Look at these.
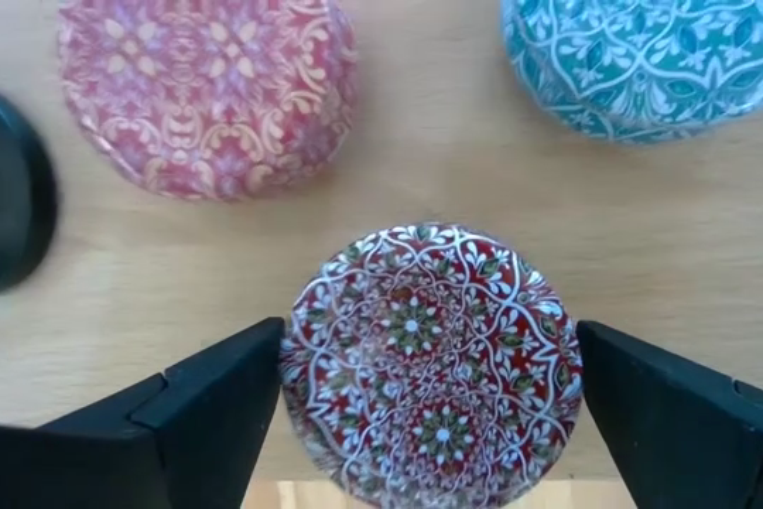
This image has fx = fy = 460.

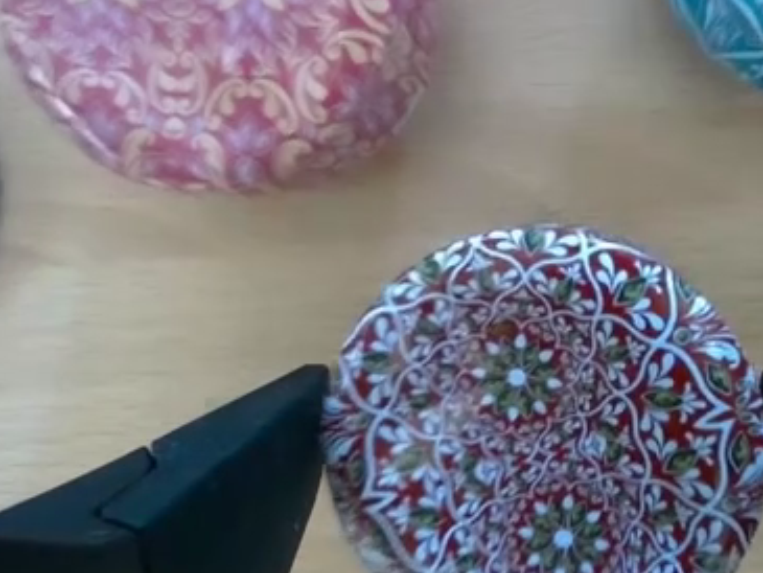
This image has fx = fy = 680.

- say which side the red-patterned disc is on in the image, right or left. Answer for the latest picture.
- Left.
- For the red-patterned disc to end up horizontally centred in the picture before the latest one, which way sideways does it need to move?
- Right.
